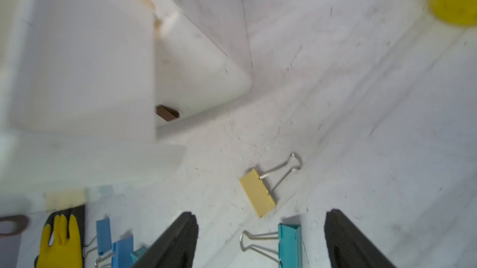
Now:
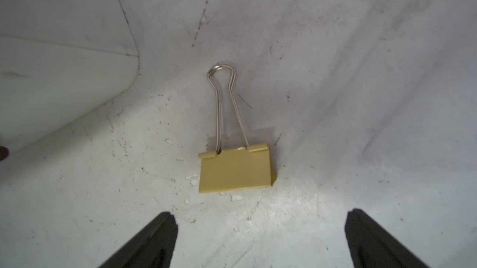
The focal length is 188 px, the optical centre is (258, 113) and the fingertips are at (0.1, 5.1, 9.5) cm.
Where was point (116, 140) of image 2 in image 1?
[228, 121]
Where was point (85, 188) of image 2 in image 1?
[201, 148]
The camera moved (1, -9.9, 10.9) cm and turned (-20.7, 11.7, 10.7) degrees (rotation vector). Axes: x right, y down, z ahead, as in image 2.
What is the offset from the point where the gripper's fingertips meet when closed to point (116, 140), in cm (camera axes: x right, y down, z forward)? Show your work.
Same point in image 1: (228, 121)
Lens distortion: small
Without the rotation = (228, 121) rotated by (20.7, -11.7, -10.7) degrees = (179, 60)
Parallax in y = 60 - 140 = -80 px
Pixels from centre = 60 - 113 = -53 px
Depth = (focal length * move down - pixels from centre * move ahead) / parallax = (188 * (-9.9) - (-53) * 10.9) / (-80) = (-1861.2 - (-577.7)) / (-80) = -1283.5 / (-80) = 16.0 cm
Right of the camera ~ -12.1 cm
Down from the camera ~ 2.1 cm
From the fingertips = (right, down, depth) - fingertips = (-12.1, 2.1, 16.0) - (0.1, 5.1, 9.5) = (-12.2, -3.0, 6.5) cm
Between the fingers? no
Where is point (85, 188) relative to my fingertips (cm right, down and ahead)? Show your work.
Same point in image 1: (201, 148)
Lens distortion: small
Without the rotation = (201, 148) rotated by (20.7, -11.7, -10.7) degrees = (158, 94)
Parallax in y = 94 - 188 = -94 px
Pixels from centre = 94 - 113 = -19 px
Depth = (focal length * move down - pixels from centre * move ahead) / parallax = (188 * (-9.9) - (-19) * 10.9) / (-94) = (-1861.2 - (-207.1)) / (-94) = -1654.1 / (-94) = 17.6 cm
Right of the camera ~ -16.2 cm
Down from the camera ~ 6.6 cm
From the fingertips = (right, down, depth) - fingertips = (-16.2, 6.6, 17.6) - (0.1, 5.1, 9.5) = (-16.3, 1.5, 8.1) cm
Between the fingers? no
